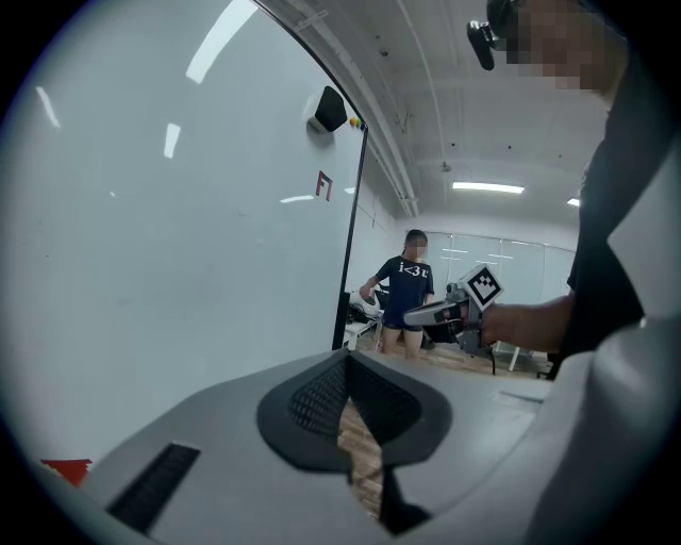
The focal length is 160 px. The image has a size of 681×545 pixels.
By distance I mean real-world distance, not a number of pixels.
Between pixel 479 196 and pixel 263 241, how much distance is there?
4516 mm

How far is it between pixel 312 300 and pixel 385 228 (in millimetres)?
3269

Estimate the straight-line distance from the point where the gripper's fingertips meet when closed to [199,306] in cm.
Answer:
19.4

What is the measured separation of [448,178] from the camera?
2.576m

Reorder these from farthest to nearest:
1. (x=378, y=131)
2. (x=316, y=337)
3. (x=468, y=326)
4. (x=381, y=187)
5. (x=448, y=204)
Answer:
(x=448, y=204)
(x=381, y=187)
(x=378, y=131)
(x=316, y=337)
(x=468, y=326)

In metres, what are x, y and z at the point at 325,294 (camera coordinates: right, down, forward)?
(-0.043, 0.055, 0.390)

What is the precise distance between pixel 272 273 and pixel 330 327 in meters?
0.248

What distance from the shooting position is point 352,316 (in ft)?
4.670

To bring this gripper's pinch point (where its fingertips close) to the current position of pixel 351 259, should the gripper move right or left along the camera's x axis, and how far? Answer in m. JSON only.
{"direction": "right", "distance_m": 0.120}

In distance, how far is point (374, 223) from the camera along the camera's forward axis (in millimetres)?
2790

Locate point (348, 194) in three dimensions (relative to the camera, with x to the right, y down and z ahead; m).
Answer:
(0.016, -0.214, 0.414)

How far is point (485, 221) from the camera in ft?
9.216

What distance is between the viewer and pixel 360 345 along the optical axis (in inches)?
92.06

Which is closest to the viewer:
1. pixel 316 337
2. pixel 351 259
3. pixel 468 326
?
pixel 468 326

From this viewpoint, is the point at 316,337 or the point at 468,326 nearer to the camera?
the point at 468,326

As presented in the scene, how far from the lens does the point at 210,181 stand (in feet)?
0.485

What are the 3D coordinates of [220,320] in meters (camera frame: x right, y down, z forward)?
(-0.168, 0.067, 0.185)

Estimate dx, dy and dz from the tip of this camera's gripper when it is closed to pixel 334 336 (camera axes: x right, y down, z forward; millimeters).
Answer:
(-32, 138, 344)

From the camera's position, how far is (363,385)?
8.4cm

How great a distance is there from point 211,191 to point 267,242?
109 millimetres

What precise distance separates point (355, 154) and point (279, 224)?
34.9 centimetres

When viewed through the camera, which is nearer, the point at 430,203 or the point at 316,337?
the point at 316,337

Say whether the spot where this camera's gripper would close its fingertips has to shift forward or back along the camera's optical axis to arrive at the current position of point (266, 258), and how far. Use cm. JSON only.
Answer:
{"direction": "forward", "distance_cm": 13.0}

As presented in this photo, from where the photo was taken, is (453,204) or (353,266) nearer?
(353,266)

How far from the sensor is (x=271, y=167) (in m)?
0.216

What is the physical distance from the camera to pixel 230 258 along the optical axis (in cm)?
19.0

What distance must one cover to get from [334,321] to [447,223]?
3.969 meters
